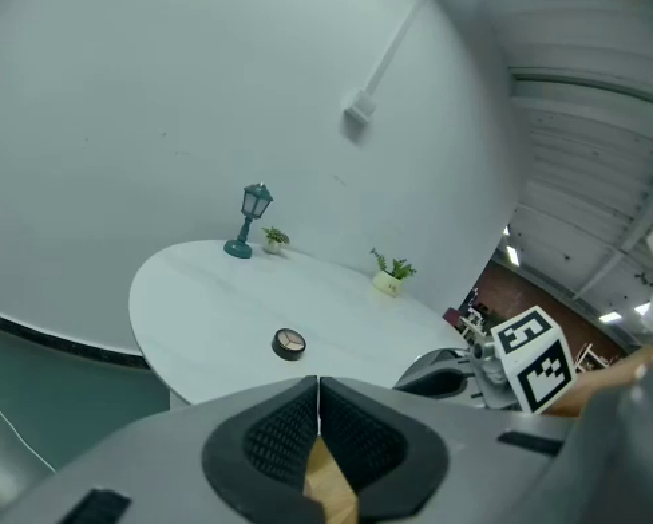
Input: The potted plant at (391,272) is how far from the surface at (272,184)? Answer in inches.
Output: 25.1 in
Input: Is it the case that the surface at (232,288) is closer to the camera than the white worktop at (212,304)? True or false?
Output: false
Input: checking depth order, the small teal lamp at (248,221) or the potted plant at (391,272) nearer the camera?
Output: the small teal lamp
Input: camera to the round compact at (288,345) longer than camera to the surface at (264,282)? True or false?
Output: false
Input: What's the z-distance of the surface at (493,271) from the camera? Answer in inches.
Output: 210.3 in
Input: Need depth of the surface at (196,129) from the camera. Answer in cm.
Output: 48.0 cm
